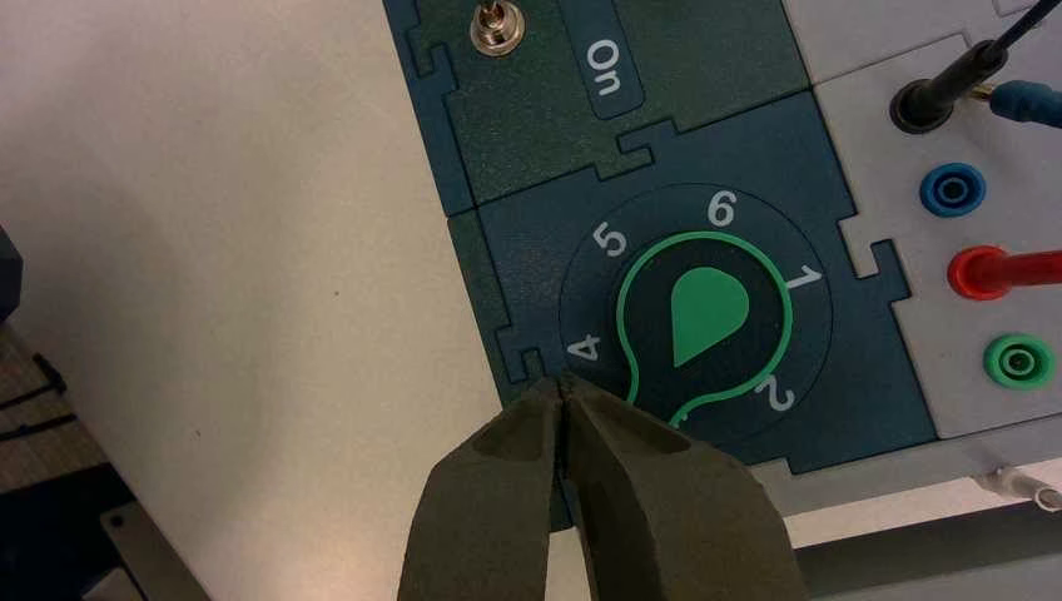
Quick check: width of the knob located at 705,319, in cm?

4.1cm

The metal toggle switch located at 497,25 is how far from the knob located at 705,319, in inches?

4.1in

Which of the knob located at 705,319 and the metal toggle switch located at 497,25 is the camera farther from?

the metal toggle switch

